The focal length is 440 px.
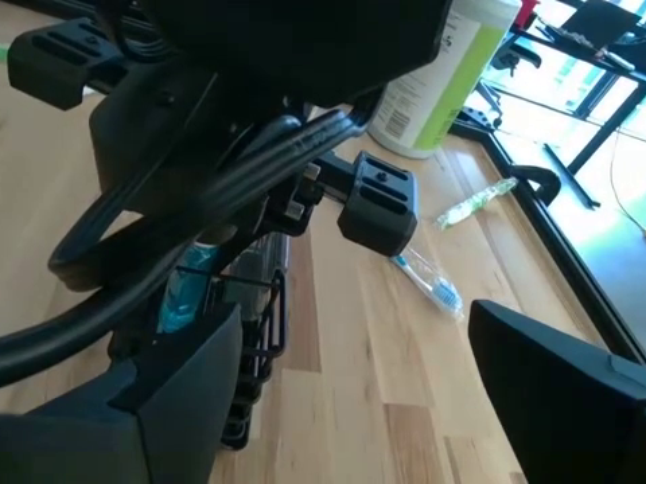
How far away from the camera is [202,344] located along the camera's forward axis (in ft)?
0.259

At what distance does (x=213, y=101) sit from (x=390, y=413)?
24.9 cm

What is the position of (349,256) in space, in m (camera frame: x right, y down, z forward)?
(0.025, 0.013, 0.407)

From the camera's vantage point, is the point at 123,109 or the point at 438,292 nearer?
the point at 123,109

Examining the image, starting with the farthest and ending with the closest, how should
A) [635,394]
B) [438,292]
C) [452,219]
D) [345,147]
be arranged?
[345,147], [452,219], [438,292], [635,394]

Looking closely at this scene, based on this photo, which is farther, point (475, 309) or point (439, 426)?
point (439, 426)

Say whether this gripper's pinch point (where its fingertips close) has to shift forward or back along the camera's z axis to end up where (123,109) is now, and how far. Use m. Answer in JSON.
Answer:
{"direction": "forward", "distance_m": 0.027}

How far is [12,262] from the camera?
286 mm

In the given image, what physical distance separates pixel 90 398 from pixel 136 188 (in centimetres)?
7.5

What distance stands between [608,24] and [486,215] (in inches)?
98.81

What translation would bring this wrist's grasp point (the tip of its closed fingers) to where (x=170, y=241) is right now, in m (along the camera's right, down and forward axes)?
(-0.048, -0.018, -0.004)

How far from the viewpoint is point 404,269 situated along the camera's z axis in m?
0.415

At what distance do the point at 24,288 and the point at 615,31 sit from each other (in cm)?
296.3

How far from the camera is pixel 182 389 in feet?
0.230

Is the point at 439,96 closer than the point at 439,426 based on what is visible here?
No

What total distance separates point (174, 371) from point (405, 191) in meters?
0.157

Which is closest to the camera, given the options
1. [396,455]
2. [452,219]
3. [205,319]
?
[205,319]

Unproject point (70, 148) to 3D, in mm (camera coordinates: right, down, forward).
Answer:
(-222, -82, 380)

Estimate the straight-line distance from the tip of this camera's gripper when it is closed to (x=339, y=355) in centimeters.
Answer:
22.5

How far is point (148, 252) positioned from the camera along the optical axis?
10.3 cm

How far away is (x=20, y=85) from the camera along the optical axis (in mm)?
174

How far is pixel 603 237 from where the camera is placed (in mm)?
2678

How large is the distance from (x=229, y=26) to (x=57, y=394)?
238 mm

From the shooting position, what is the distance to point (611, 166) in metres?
3.627

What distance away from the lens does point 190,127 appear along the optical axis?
0.133m

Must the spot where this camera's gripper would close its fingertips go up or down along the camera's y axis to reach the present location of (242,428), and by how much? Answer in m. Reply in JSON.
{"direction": "down", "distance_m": 0.088}

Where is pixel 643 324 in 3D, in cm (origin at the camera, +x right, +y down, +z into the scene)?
(158.8, 41.0, 212.8)
